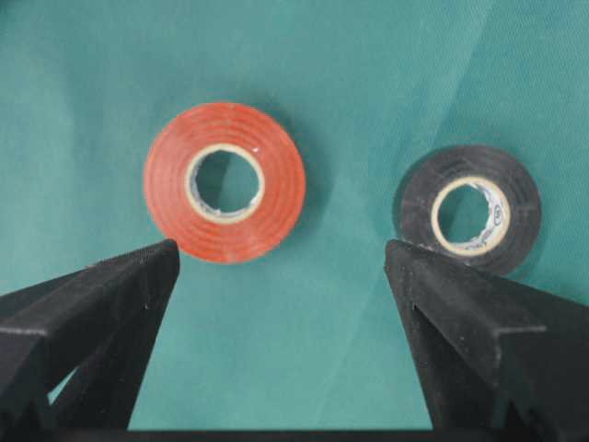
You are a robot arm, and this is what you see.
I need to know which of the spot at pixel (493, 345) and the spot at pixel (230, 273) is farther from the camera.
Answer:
The spot at pixel (230, 273)
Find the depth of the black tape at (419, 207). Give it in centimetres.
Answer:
27.2 cm
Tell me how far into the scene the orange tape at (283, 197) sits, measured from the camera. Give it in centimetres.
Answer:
27.0 cm
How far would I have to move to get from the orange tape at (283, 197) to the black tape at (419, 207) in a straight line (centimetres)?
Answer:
6.2 cm
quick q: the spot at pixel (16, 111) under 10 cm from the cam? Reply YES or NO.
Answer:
NO
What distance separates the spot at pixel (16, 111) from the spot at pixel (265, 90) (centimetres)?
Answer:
11.6 cm
